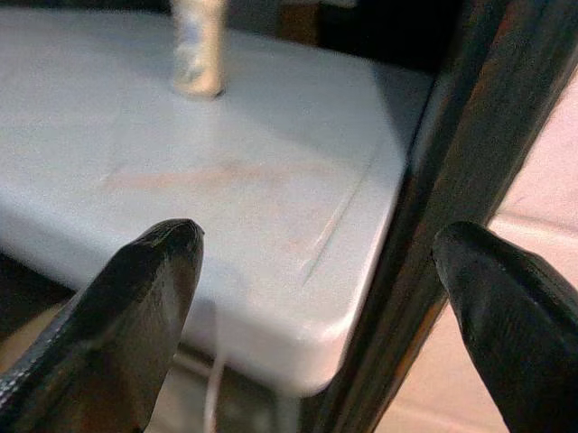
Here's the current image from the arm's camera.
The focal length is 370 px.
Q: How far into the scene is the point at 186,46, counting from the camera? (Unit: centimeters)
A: 35.2 centimeters
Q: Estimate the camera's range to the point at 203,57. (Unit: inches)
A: 14.0 inches
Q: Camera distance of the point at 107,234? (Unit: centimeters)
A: 18.6 centimeters
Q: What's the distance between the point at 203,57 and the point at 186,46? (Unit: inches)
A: 0.7 inches
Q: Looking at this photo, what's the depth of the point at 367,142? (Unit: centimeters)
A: 32.6 centimeters
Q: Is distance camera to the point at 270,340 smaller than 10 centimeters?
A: No
